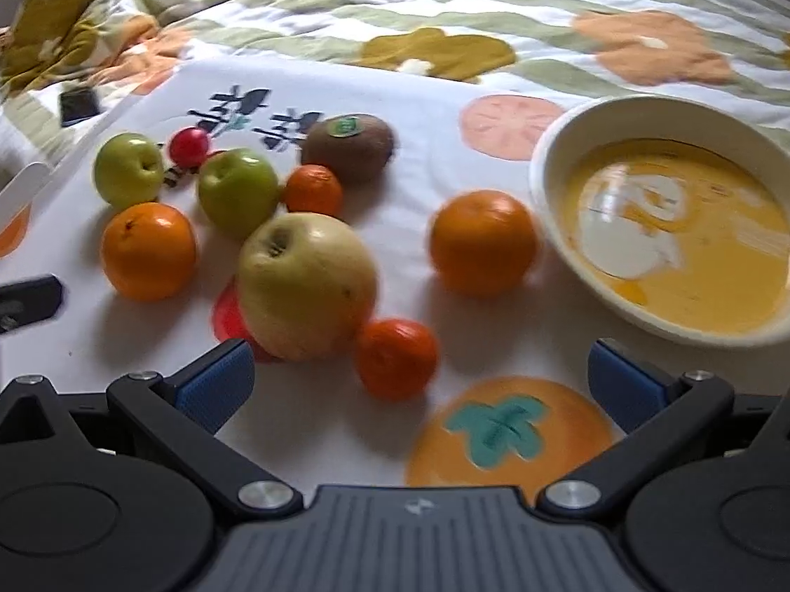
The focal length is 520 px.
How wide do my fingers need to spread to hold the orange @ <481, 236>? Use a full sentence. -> The true width of the orange @ <481, 236> is 5.4 cm.
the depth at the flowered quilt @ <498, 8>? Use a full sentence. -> The flowered quilt @ <498, 8> has a depth from the camera of 88.6 cm.
